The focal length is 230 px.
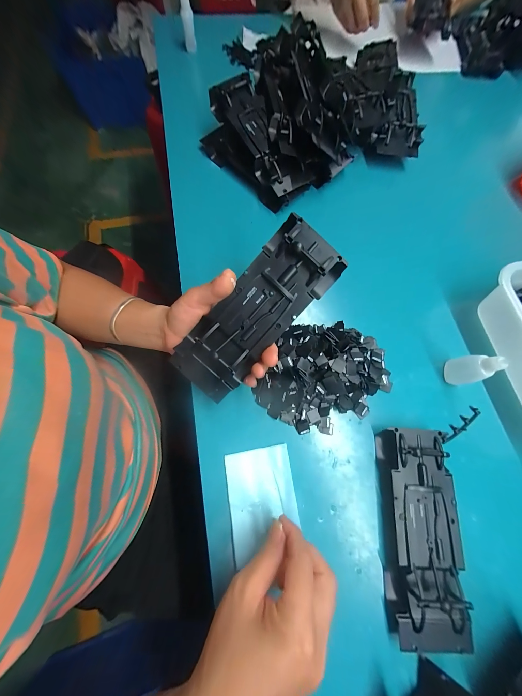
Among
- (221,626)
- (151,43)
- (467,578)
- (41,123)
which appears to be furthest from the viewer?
(41,123)

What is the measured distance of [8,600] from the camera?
15.7 centimetres

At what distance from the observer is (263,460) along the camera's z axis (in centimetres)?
25.6

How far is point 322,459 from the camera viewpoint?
0.863 ft

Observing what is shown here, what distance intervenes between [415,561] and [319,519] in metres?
0.10

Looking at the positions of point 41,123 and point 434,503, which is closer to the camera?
point 434,503

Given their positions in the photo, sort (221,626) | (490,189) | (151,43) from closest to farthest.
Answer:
(221,626) < (490,189) < (151,43)

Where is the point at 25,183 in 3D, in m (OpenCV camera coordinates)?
(-1.387, -0.966, 1.328)

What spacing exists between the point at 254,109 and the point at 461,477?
0.56 metres

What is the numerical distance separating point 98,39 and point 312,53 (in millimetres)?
1589

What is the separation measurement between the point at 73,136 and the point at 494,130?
6.152 ft

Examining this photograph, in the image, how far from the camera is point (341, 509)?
0.25m

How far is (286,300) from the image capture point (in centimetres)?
22.3

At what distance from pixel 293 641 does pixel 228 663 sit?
43 mm

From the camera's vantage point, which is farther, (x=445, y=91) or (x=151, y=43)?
(x=151, y=43)

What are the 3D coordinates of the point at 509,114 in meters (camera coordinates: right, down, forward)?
(0.627, -0.589, 0.569)

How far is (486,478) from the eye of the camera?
0.890 feet

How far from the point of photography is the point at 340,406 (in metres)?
0.27

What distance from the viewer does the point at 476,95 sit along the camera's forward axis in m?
0.51

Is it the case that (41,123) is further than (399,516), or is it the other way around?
(41,123)

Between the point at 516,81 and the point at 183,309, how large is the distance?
0.90 meters

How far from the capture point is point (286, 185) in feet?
1.10

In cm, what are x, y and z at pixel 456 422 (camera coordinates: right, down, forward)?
(24.9, 9.5, 28.8)
